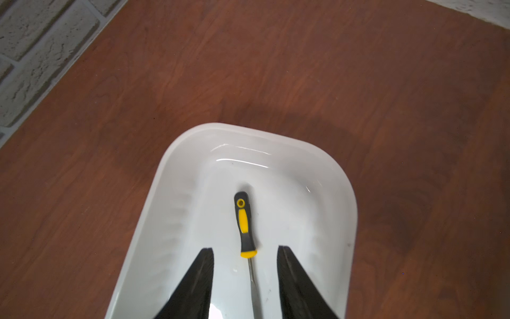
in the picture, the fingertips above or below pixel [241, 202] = below
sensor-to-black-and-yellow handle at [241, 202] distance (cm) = 19.2
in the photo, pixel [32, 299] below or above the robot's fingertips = below
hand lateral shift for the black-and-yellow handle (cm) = 0.9 left
